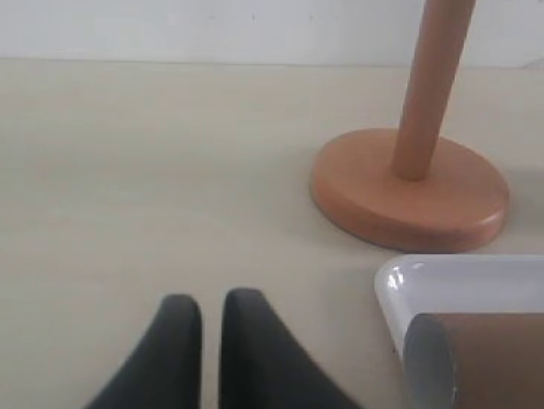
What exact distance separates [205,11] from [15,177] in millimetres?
252

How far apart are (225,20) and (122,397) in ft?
1.991

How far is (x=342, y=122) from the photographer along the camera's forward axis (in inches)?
23.68

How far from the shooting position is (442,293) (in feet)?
1.405

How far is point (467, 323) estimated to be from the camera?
0.324 meters

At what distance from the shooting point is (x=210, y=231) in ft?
1.506

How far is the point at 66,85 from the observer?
62.0 cm

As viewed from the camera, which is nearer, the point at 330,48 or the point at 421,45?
the point at 421,45

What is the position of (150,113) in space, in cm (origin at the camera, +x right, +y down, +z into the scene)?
(-9.8, -7.4, 58.7)

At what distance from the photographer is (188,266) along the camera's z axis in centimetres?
42.6

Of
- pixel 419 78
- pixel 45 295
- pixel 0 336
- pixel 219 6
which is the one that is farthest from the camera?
pixel 219 6

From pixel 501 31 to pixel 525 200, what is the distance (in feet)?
0.776

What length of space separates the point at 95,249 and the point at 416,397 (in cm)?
20.3

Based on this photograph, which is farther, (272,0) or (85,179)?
(272,0)

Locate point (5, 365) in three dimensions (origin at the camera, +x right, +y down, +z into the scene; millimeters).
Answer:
(-130, 78, 350)

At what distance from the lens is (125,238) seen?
44.4 centimetres

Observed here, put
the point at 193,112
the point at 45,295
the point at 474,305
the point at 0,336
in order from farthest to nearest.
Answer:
the point at 193,112, the point at 474,305, the point at 45,295, the point at 0,336

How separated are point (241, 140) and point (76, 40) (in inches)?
8.00

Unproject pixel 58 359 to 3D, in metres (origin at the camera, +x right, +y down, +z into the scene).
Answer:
(-0.105, 0.076, 0.357)

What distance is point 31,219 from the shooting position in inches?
17.80

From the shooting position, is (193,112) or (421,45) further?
(193,112)

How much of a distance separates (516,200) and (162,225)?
0.801 feet

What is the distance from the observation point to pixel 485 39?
2.287 feet
